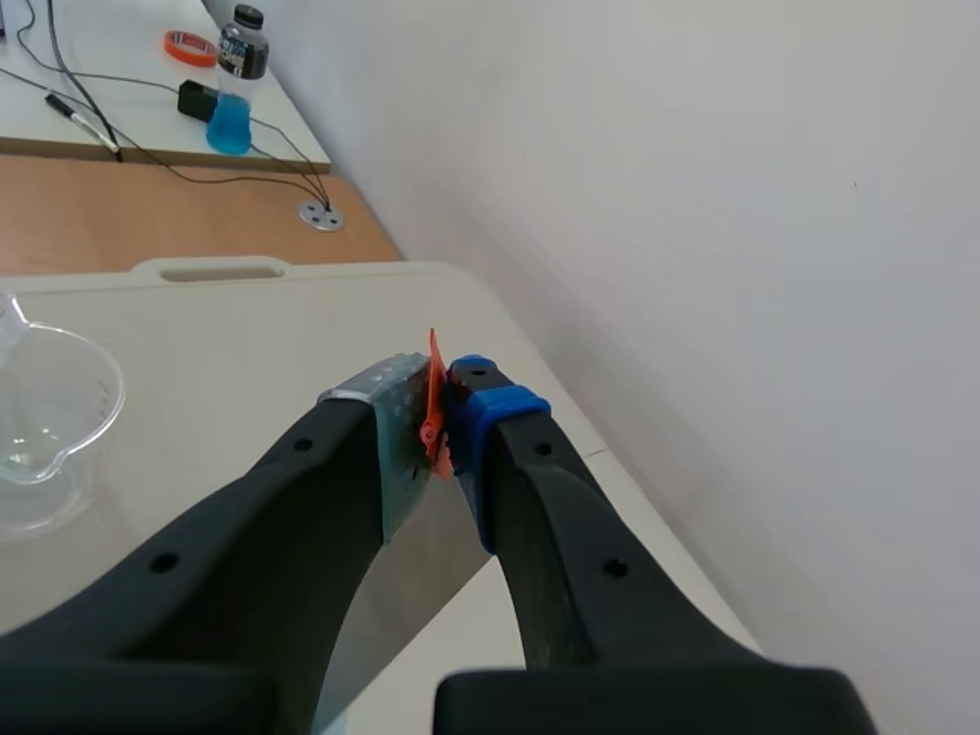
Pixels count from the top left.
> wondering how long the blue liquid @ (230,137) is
Around 8.8 cm long.
